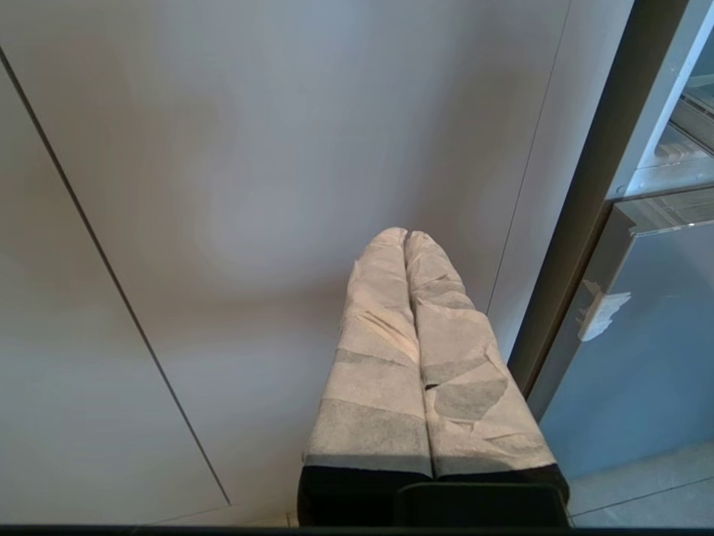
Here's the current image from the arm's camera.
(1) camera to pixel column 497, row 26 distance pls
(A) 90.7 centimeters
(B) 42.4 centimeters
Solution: B
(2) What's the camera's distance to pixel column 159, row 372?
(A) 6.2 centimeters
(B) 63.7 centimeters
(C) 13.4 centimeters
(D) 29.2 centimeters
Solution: B
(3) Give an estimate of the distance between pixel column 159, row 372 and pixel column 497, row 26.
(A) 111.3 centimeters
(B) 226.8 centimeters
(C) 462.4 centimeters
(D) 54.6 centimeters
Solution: D
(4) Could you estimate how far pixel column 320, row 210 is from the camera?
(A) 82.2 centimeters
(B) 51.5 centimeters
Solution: B
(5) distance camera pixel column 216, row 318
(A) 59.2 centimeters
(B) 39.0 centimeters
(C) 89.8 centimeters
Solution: A
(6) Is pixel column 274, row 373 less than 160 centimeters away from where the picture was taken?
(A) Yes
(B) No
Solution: A
